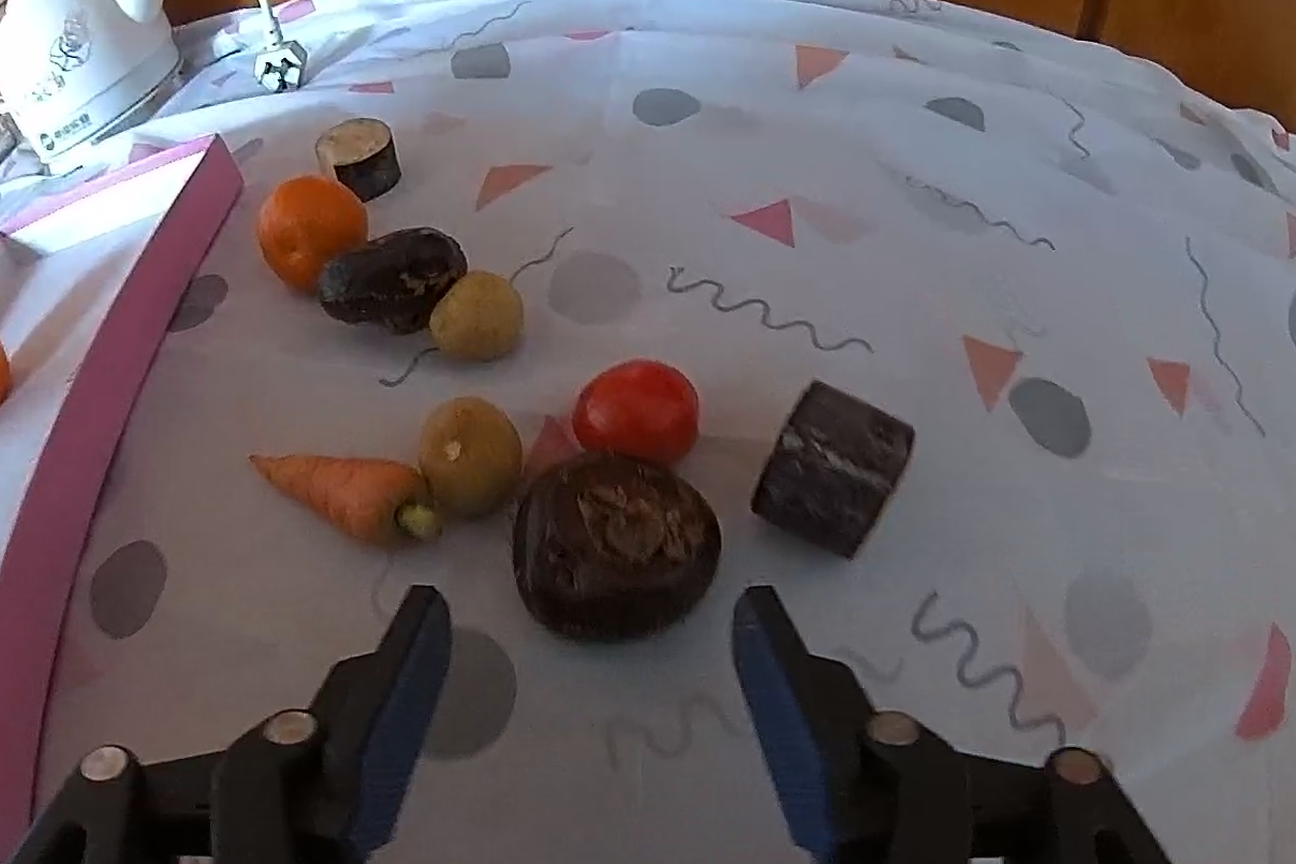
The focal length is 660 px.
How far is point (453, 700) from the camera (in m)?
0.135
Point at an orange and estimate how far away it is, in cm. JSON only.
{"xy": [309, 219], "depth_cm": 19.8}
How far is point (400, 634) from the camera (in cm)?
9.7
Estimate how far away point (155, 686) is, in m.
0.136
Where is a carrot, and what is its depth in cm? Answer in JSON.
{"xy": [380, 500], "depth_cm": 14.5}
